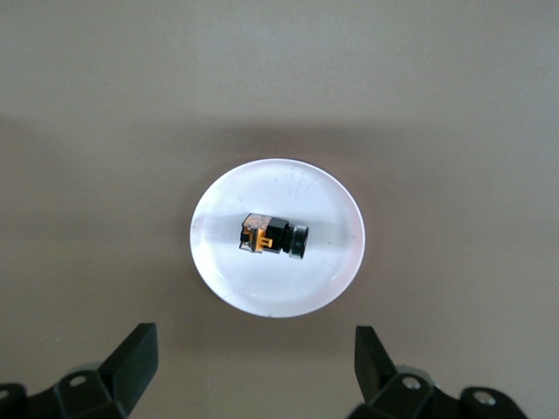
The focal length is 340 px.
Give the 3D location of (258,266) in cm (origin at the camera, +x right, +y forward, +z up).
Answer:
(-2.6, 38.7, -6.3)

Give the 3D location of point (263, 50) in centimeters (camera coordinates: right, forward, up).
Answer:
(-1.7, 31.5, 15.1)

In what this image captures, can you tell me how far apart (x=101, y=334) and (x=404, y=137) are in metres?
0.434

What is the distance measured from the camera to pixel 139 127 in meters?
0.341

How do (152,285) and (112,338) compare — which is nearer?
(152,285)

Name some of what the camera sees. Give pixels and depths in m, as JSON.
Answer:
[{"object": "switch", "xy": [274, 237], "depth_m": 0.337}]

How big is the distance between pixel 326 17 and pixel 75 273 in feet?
1.290

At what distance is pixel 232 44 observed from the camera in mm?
313

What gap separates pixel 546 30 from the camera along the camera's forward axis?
11.99 inches

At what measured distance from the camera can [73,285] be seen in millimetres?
407

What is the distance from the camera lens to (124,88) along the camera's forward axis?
0.328 meters

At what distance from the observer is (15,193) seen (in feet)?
1.207

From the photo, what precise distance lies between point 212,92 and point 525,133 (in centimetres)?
31.4

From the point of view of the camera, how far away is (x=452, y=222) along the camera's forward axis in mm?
369

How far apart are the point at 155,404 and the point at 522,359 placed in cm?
49.5

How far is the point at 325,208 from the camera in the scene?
361 mm

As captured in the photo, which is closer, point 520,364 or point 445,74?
point 445,74
